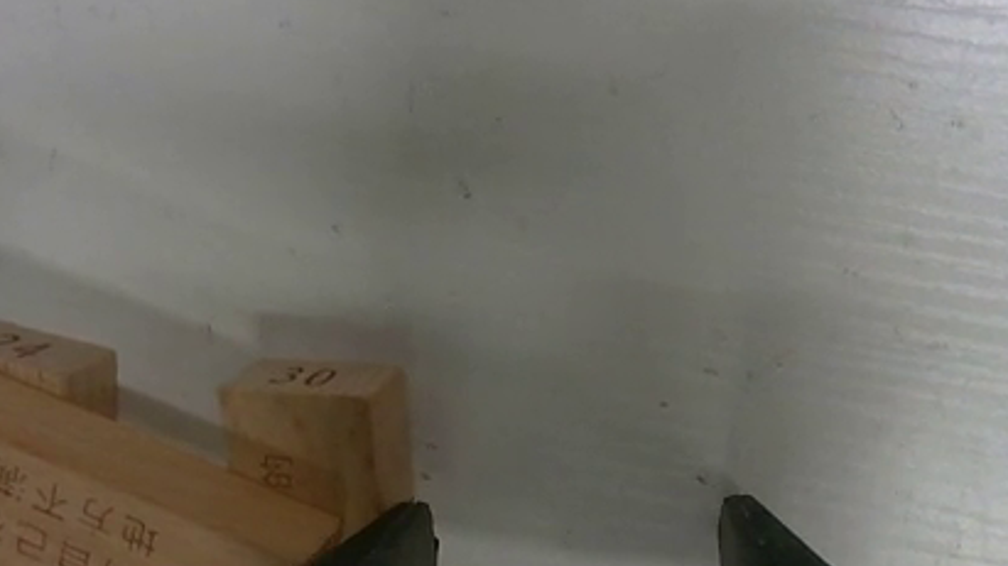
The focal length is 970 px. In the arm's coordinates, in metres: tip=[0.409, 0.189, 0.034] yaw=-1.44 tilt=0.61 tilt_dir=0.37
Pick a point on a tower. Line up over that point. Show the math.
Tower: pixel (89, 501)
Spot straight below the gripper: (583, 505)
Error right in the image ≈ -0.064 m
Error up in the image ≈ 0.009 m
Image right, in the arm's axes = (cos(yaw), sin(yaw)) = (cos(-1.44), sin(-1.44)) = (0.130, -0.991)
Image up, in the arm's axes = (-sin(yaw), cos(yaw)) = (0.991, 0.130)
Move = error right × image right + error up × image up = -0.064 × (0.130, -0.991) + 0.009 × (0.991, 0.130) = (0.001, 0.065) m
Goal = tip + move = (0.409, 0.189) + (0.001, 0.065) = (0.410, 0.254) m
Distance to move = √(0.001² + 0.065²) = 0.065 m
Lined up before moving (within 0.02 m)? 0.065 ≥ 0.02, so no
